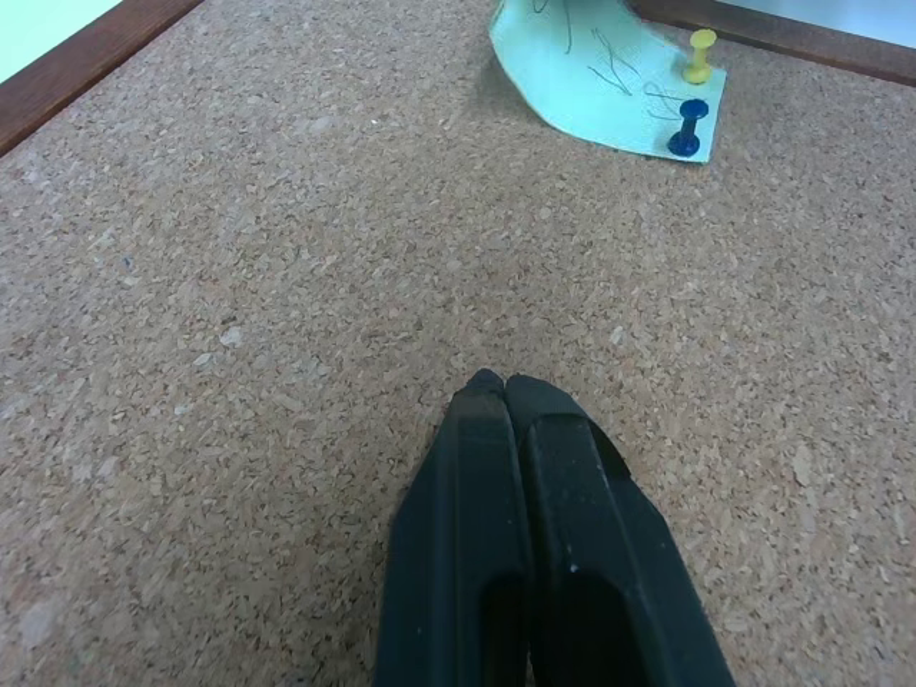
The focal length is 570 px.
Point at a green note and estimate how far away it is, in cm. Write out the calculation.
Position in the image: (600, 80)
Endpoints: (493, 50), (721, 95)
Apparent size = sqrt((721 - 493)^2 + (95 - 50)^2) = 232 px
True size: about 6.8 cm
Distance = focal length * true size / apparent size = 570 * 6.8 / 232 = 16.7 cm
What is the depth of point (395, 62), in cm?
16.2
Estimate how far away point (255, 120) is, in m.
0.145
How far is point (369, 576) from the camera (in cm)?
8.8
